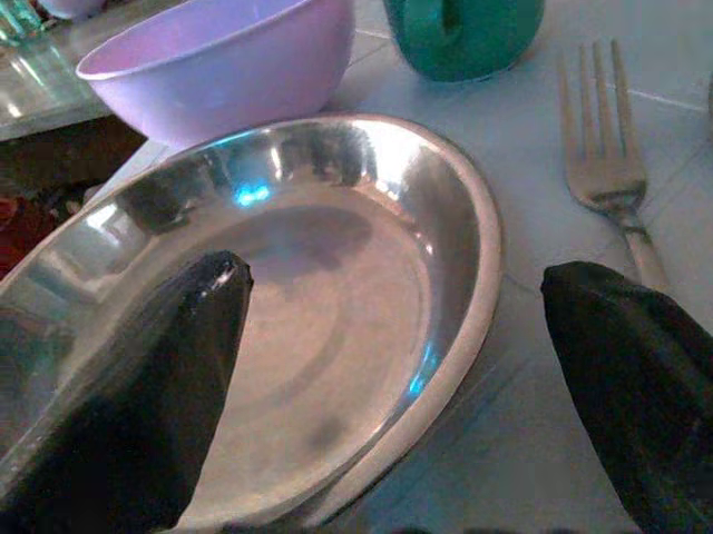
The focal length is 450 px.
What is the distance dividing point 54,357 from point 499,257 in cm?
16.1

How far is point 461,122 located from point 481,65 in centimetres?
3.8

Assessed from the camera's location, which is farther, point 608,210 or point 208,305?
point 608,210

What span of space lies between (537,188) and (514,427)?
0.274 ft

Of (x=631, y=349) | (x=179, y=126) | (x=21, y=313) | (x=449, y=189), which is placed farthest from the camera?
(x=179, y=126)

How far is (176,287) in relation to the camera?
0.258ft

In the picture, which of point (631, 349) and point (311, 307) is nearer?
point (631, 349)

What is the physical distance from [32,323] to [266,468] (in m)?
0.114

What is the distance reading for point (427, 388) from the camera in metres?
0.080

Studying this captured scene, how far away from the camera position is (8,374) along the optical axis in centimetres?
15.5

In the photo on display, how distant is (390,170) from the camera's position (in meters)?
0.158

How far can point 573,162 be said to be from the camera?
5.95 inches

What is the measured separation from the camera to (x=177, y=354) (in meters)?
0.065

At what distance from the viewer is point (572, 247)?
128 mm

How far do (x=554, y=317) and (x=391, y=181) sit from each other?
0.082 meters

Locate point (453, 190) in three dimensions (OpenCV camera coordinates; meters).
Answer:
(0.027, -0.020, 0.129)

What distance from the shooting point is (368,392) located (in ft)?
0.397

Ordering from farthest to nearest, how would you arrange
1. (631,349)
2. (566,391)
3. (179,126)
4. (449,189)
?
(179,126) → (449,189) → (566,391) → (631,349)

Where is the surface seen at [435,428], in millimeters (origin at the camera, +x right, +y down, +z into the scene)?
(18, 38, 104)

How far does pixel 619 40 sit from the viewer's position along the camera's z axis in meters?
0.201

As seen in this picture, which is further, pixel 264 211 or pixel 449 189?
pixel 264 211

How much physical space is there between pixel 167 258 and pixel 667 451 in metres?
0.181

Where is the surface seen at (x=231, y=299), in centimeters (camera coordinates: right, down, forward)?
(-2.4, 0.7, 8.7)
